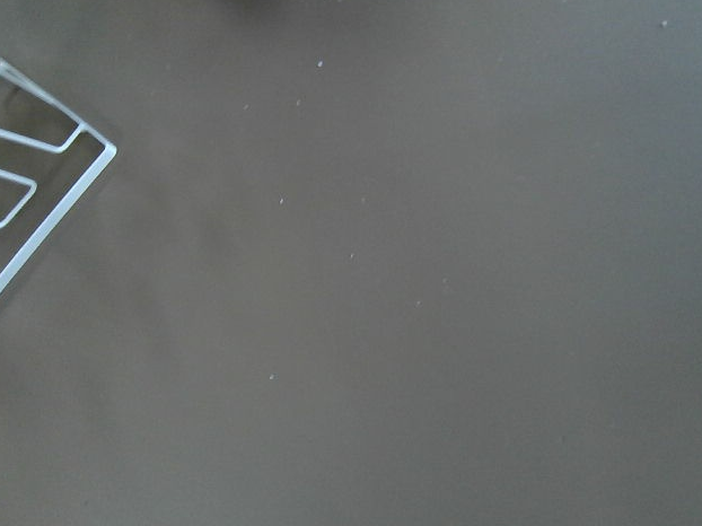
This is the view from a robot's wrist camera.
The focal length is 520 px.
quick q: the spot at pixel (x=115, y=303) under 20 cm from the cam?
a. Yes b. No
b. No
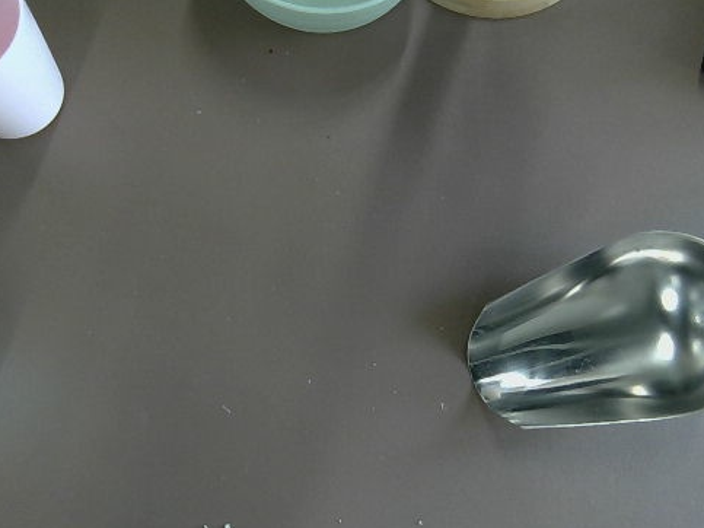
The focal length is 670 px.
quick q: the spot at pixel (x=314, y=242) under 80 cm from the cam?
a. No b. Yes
b. Yes
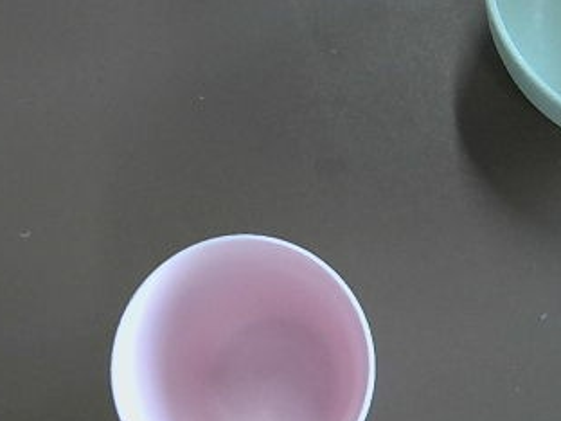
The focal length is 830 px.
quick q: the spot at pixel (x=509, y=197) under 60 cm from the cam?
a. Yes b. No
a. Yes
